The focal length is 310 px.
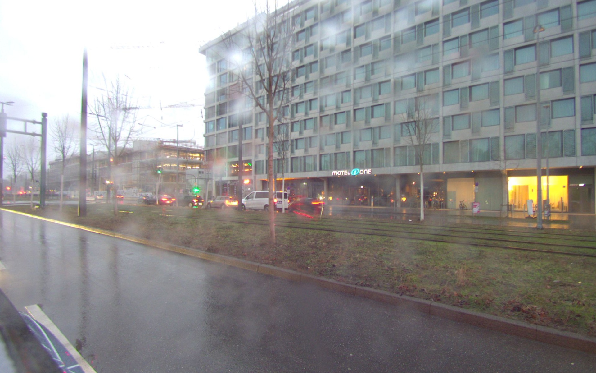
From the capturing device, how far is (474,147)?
27.1m

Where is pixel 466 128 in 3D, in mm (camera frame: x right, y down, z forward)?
(18766, -6022, 33590)

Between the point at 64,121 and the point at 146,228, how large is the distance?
14.9 meters

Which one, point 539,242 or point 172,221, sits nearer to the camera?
point 539,242

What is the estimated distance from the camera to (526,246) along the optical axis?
7.67 metres

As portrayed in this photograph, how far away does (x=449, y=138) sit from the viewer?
112 feet

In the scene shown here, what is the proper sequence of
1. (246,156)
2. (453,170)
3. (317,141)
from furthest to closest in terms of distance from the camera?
(246,156)
(317,141)
(453,170)

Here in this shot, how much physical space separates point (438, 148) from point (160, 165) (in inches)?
1256

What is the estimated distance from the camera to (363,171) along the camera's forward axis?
135 ft

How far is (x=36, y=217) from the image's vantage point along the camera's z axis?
1852 centimetres

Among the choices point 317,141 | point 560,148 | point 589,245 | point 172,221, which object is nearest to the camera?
point 589,245

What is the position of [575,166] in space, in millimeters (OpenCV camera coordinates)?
(25531, -1695, 28068)

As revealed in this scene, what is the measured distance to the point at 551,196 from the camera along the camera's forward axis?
30043 mm

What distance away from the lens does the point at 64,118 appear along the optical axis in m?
21.1

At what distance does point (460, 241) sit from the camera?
8.25 m

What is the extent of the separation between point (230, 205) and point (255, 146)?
1030 inches

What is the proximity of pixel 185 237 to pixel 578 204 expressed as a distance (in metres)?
35.8

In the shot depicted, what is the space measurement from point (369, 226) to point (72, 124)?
70.4ft

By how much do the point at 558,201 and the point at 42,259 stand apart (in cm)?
3862

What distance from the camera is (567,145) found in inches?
1099

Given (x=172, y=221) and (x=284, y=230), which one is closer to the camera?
(x=284, y=230)

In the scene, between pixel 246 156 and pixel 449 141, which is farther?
pixel 246 156

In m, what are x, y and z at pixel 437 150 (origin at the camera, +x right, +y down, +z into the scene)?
(16.38, -3.81, 35.18)
